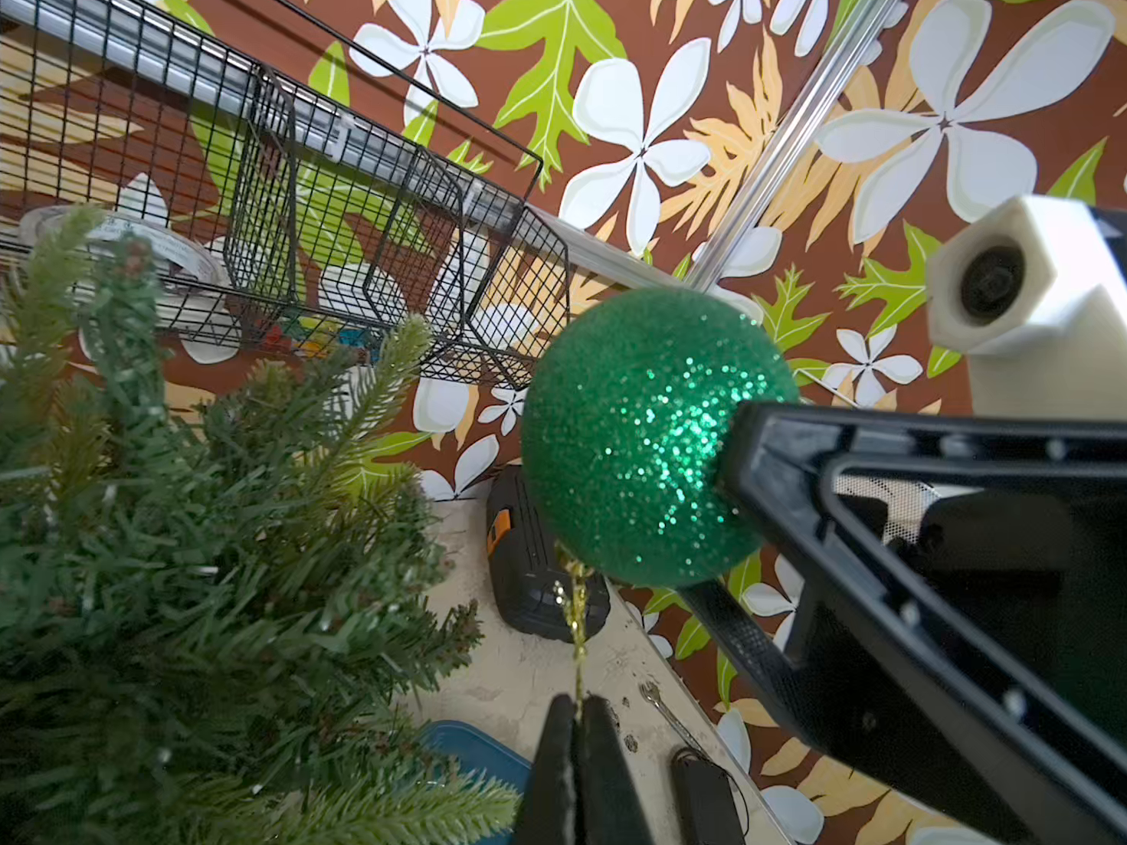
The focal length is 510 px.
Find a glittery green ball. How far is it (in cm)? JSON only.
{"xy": [653, 367], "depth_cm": 8.6}
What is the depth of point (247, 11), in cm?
32.3
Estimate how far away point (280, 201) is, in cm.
38.5
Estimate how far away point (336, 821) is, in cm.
15.3
